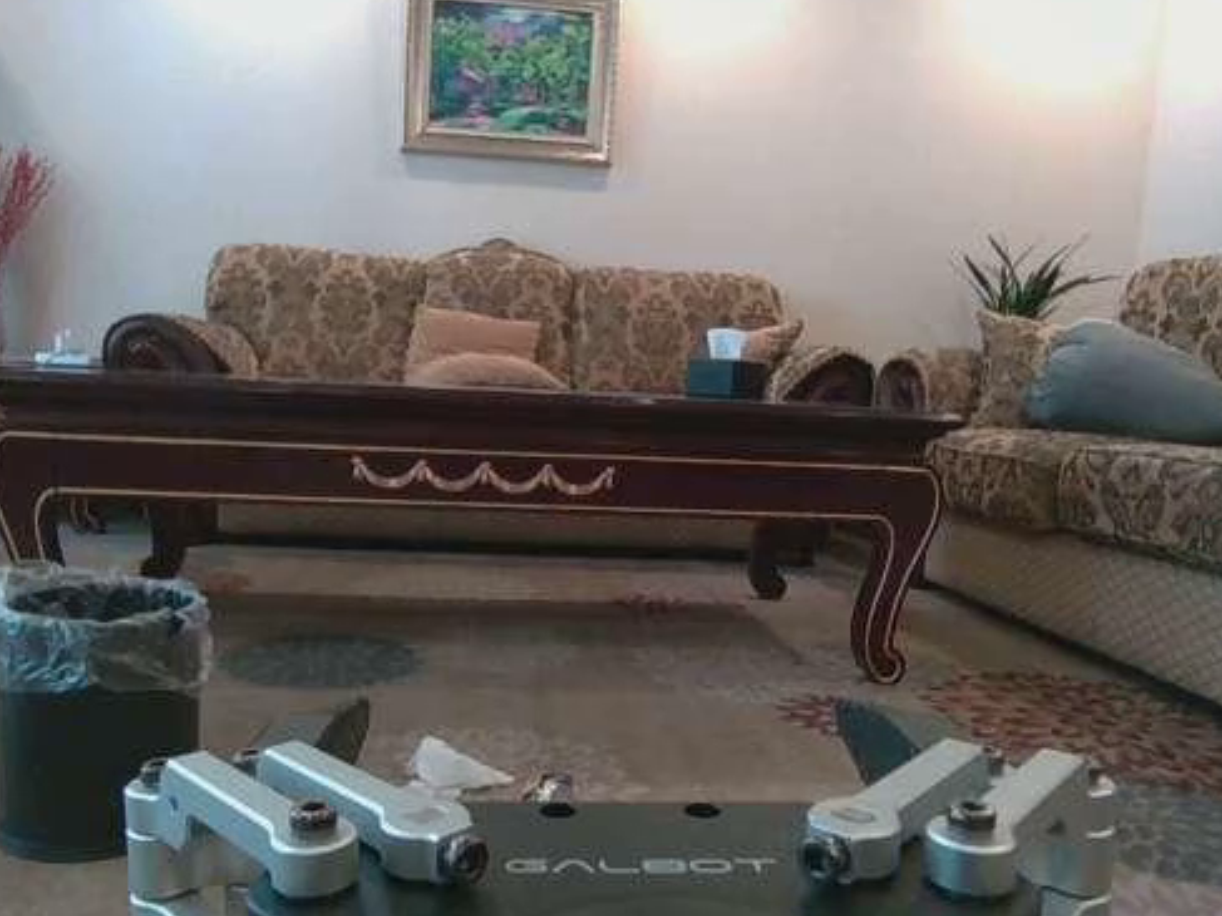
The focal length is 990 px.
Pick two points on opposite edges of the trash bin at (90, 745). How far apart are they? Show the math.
Actual span ≈ 34.6 cm
Edge pixels: (90, 573), (90, 859)
Apparent span = 859 - 573 = 286 px
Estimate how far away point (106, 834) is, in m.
1.056
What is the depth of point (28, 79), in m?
3.552
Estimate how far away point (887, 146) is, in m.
3.862
